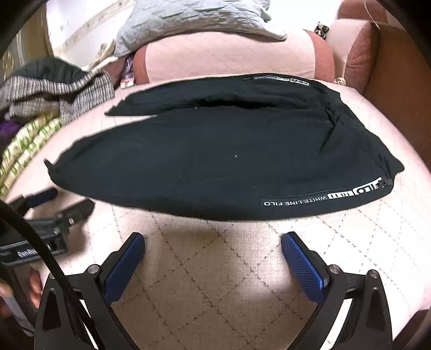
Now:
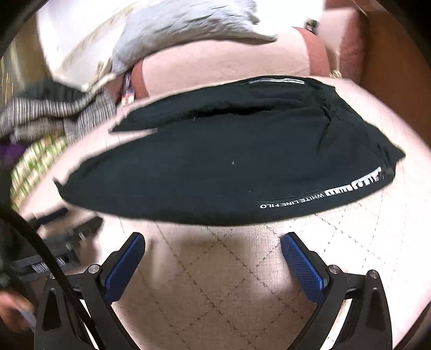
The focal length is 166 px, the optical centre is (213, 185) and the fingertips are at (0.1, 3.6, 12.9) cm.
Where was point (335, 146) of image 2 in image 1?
[339, 151]
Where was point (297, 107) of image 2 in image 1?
[301, 107]
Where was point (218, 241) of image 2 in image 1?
[218, 236]
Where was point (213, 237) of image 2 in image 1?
[213, 231]
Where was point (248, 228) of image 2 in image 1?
[249, 225]
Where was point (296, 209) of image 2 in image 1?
[298, 209]
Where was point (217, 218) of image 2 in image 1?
[217, 212]
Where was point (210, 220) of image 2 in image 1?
[210, 213]
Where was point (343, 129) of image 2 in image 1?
[347, 135]
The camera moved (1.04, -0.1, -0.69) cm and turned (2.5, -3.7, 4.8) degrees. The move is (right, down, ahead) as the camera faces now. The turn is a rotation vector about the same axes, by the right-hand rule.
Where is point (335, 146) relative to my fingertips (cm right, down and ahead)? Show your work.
Same point in image 1: (339, 151)
Lens distortion: too large to triangulate
Estimated depth ≈ 13.5 cm
Right of the camera ≈ 12.8 cm
Down from the camera ≈ -4.2 cm
From the fingertips = (right, down, depth) - fingertips = (12.8, -4.2, 13.5) - (0.1, 3.6, 12.9) = (12.7, -7.8, 0.6) cm
Is that point where the fingertips would close? no
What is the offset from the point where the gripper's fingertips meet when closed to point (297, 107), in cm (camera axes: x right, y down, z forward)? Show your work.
Same point in image 1: (301, 107)
Lens distortion: too large to triangulate
Estimated depth ≈ 21.2 cm
Right of the camera ≈ 13.0 cm
Down from the camera ≈ -12.2 cm
From the fingertips = (right, down, depth) - fingertips = (13.0, -12.2, 21.2) - (0.1, 3.6, 12.9) = (12.9, -15.8, 8.3) cm
Is that point where the fingertips would close? no
